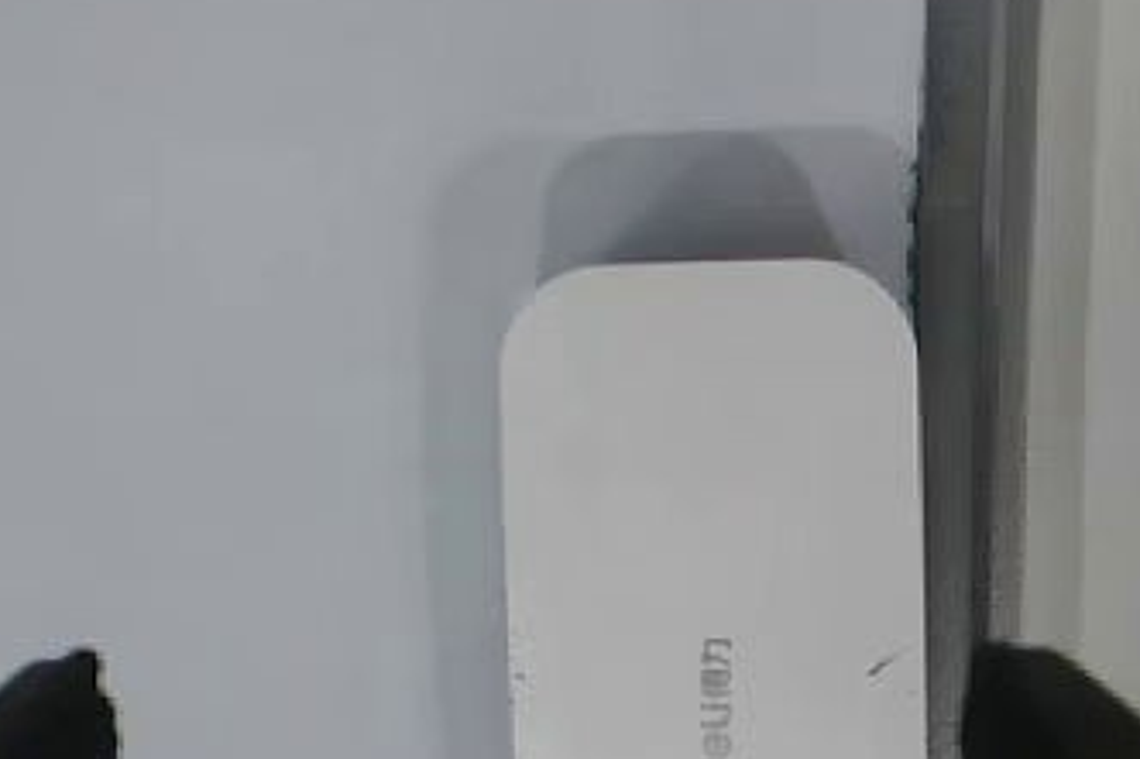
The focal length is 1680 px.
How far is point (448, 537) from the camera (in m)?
0.280
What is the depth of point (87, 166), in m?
0.279
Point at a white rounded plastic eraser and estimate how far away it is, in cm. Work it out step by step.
Pixel: (715, 513)
Endpoints: (514, 698), (923, 683)
Apparent size = sqrt((923 - 514)**2 + (698 - 683)**2) = 409 px
Actual size ~ 6.6 cm
Distance from the camera = focal length * actual size / apparent size = 1680 * 6.6 / 409 = 27.1 cm
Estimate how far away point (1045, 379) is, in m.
0.275
